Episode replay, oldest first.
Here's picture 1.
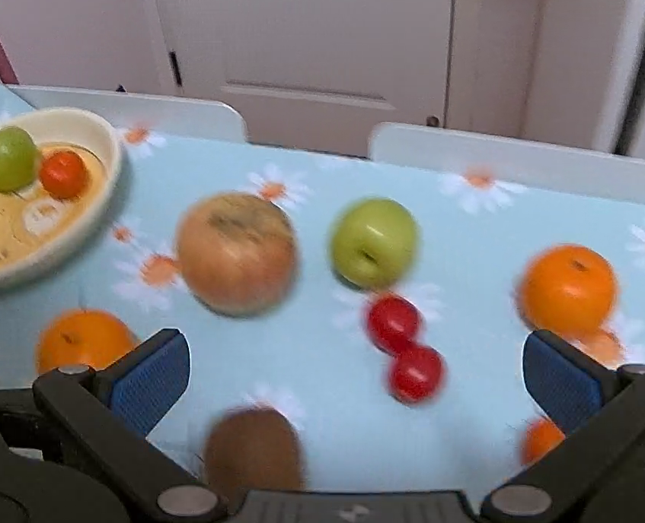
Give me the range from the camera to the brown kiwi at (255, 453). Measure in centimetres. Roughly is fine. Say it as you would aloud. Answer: Twenty-five centimetres.
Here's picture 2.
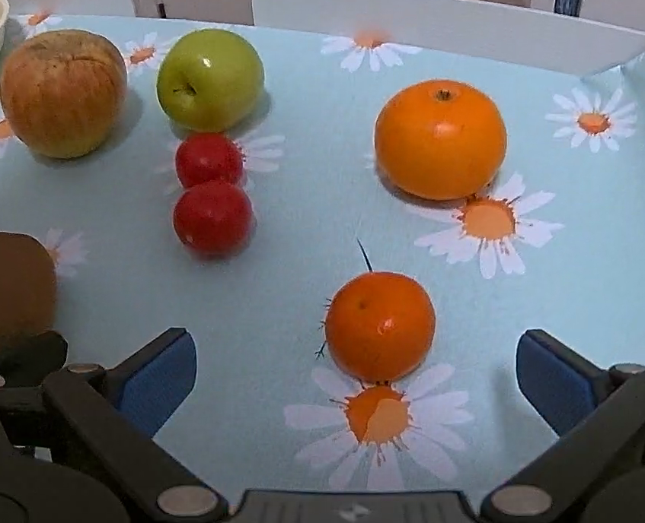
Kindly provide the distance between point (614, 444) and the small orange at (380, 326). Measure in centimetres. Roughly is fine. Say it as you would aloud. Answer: Eleven centimetres.
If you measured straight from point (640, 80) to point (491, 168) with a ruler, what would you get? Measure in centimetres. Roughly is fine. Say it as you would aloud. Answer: Thirteen centimetres.
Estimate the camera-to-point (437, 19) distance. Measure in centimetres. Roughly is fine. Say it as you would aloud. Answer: Thirty-one centimetres.
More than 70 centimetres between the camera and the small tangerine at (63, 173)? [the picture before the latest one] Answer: No.
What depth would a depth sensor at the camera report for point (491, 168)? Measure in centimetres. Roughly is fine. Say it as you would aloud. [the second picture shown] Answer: Twenty-three centimetres.
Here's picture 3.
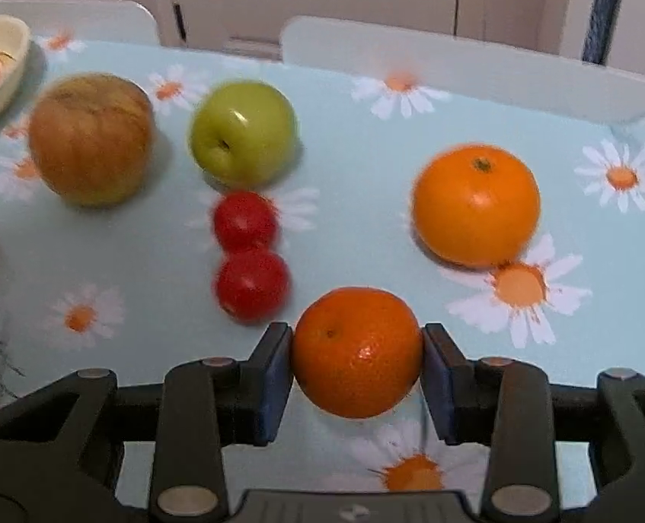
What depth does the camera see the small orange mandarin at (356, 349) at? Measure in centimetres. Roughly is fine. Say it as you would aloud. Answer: Thirteen centimetres.
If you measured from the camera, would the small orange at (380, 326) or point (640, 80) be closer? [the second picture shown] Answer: The small orange at (380, 326).
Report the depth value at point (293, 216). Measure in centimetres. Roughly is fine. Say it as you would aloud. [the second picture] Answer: Twenty-five centimetres.
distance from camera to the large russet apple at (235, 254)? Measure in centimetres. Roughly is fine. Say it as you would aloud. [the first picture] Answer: Thirty centimetres.
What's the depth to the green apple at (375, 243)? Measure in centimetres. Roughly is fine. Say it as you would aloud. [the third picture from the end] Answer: Thirty-two centimetres.
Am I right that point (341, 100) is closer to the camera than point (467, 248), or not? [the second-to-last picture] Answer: No.
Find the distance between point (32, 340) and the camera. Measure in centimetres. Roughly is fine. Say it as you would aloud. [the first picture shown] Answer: Thirty-four centimetres.
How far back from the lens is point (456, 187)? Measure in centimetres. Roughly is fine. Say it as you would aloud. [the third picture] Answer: Twenty-three centimetres.
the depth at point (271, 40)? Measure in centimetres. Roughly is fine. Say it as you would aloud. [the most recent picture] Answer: One hundred forty-one centimetres.
